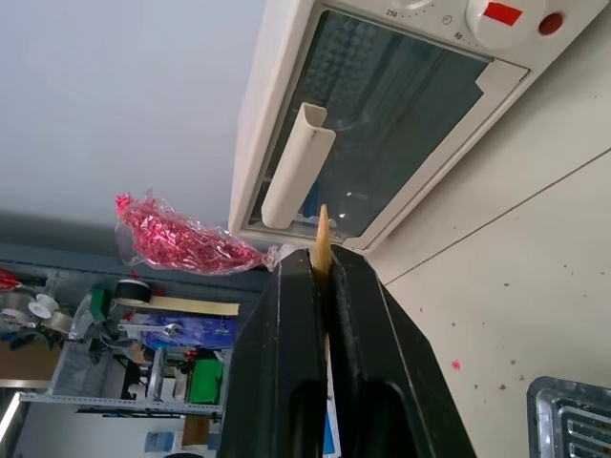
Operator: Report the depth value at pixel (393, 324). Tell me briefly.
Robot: Relative to the camera, pixel (393, 324) sits at a depth of 2.6 in.
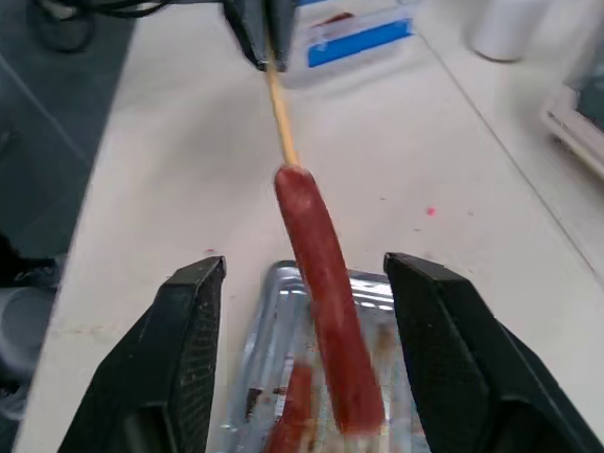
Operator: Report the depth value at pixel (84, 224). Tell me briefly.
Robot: Relative to the camera, pixel (84, 224) sits at a depth of 12.7 in.
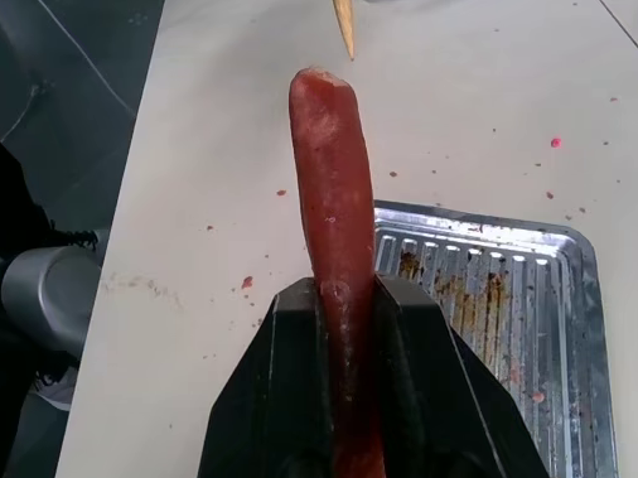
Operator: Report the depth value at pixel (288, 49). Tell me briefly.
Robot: Relative to the camera, pixel (288, 49) sits at a depth of 16.1 in.
